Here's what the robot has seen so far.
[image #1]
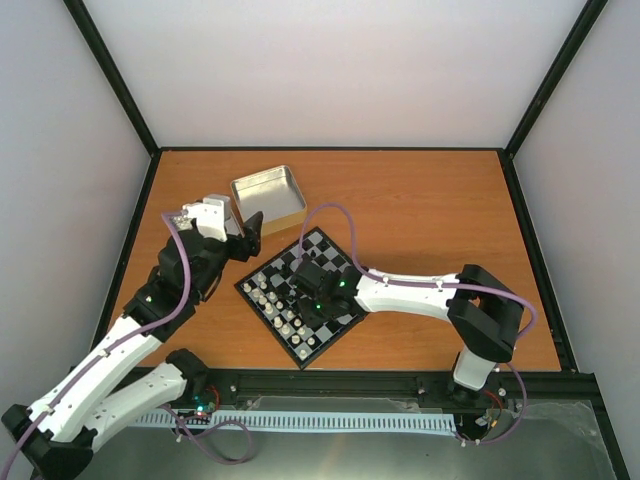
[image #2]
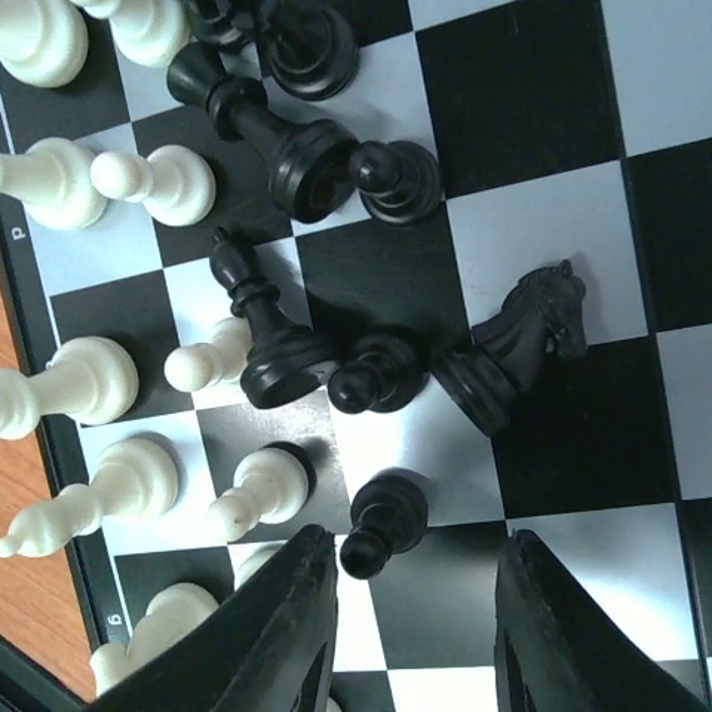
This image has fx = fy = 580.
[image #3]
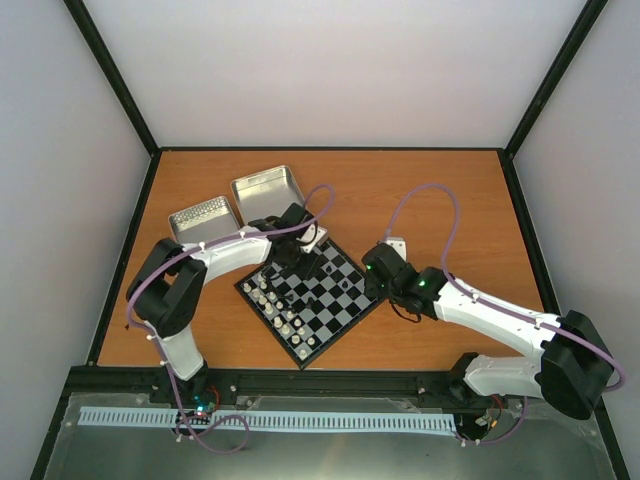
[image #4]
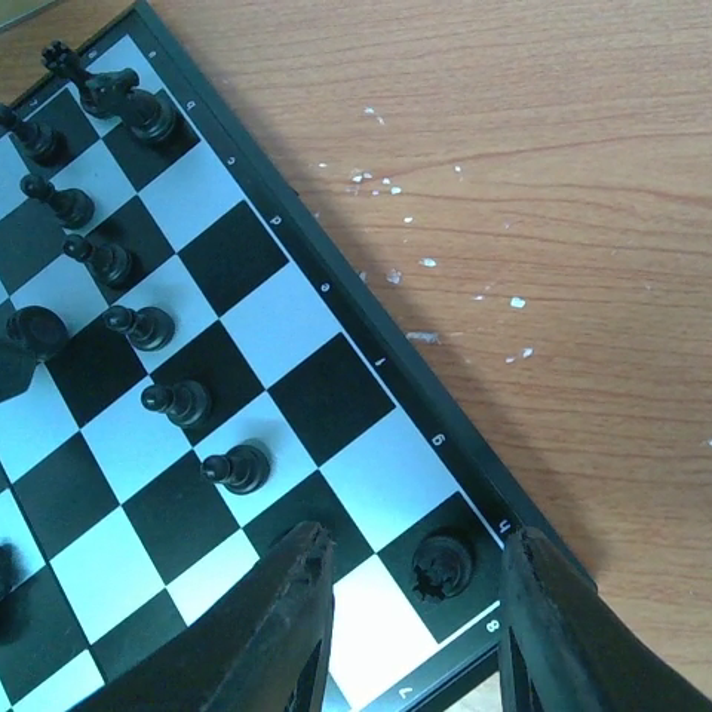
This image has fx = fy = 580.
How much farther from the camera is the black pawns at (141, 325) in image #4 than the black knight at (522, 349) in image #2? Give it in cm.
9.2 cm.

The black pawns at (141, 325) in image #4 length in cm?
2.2 cm.

